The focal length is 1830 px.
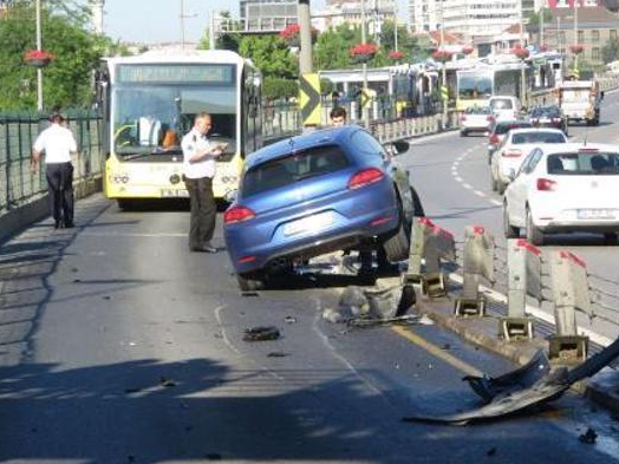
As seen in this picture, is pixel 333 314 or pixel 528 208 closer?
pixel 333 314

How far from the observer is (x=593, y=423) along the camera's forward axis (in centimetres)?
1048

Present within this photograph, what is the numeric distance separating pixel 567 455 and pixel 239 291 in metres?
10.5

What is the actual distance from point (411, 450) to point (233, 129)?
79.6ft

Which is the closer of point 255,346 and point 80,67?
point 255,346

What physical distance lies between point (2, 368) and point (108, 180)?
68.3 feet

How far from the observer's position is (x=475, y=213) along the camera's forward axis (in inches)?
1348

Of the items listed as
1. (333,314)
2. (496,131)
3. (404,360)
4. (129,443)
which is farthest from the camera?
(496,131)

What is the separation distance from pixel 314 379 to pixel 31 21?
63108mm

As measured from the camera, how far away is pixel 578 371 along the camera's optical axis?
36.4ft

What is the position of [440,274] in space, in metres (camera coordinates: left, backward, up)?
(-1.24, -17.30, -0.40)

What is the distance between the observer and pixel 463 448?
9769 millimetres

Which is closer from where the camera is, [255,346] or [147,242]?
[255,346]

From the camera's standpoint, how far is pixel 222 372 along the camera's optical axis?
13.2 meters

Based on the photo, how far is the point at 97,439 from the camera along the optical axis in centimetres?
1027

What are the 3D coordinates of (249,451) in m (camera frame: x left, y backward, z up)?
(0.32, -9.76, -1.17)

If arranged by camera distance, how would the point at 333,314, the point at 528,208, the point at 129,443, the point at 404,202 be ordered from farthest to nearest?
1. the point at 528,208
2. the point at 404,202
3. the point at 333,314
4. the point at 129,443

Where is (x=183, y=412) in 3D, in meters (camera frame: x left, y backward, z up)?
(0.78, -11.27, -1.11)

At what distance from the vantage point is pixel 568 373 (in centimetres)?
1128

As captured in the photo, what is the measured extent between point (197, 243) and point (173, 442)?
14.6 metres

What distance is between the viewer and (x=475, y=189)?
43890 mm

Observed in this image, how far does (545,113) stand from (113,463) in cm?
6810

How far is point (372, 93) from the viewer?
7920 cm
